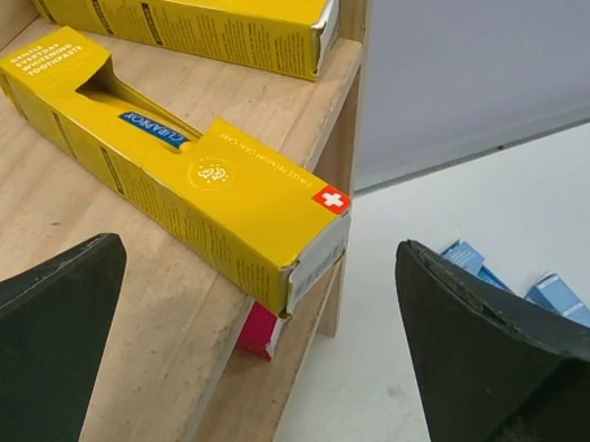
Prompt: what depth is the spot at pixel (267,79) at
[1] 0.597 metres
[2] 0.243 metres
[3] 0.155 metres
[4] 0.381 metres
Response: [2] 0.243 metres

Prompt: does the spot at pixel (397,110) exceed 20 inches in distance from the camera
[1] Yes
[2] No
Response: [1] Yes

